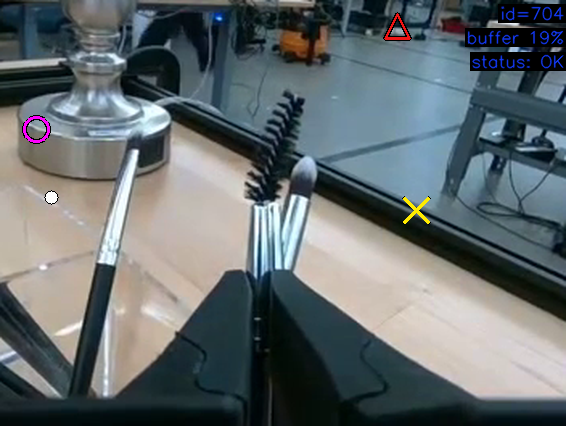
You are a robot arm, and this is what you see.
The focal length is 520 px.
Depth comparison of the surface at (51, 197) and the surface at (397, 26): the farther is the surface at (397, 26).
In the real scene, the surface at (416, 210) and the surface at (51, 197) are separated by 10.1 inches, point to point.
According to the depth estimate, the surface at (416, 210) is 15.3 inches from the camera.
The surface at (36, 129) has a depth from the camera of 14.7 inches.
